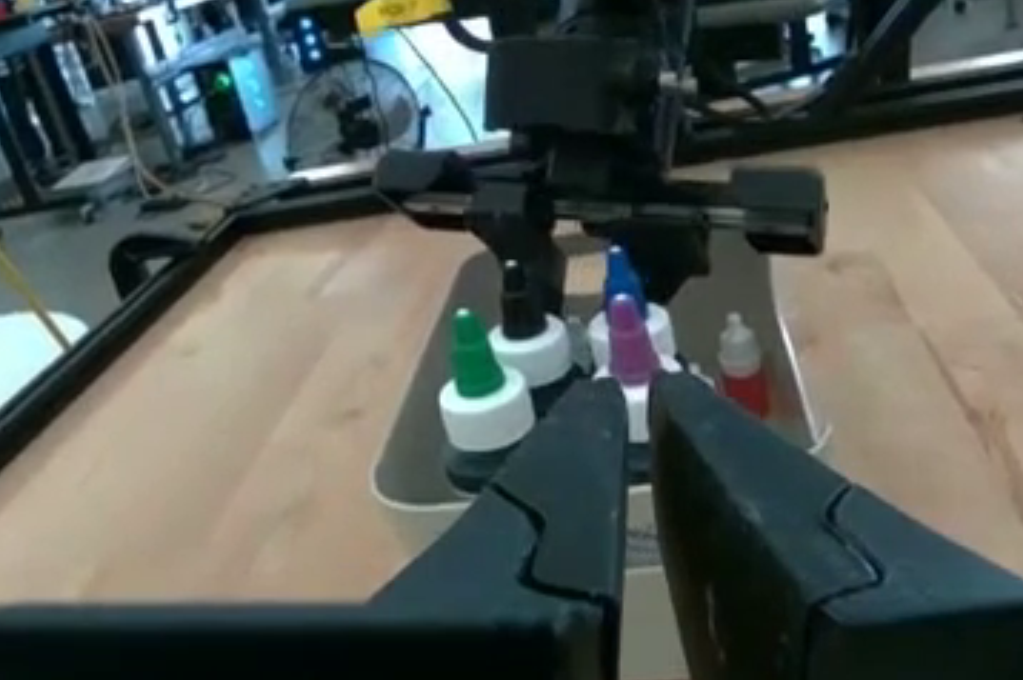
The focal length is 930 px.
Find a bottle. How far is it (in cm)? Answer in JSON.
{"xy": [484, 401], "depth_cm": 27.6}
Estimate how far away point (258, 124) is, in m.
4.666
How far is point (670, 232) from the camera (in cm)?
34.4
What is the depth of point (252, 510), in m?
0.428
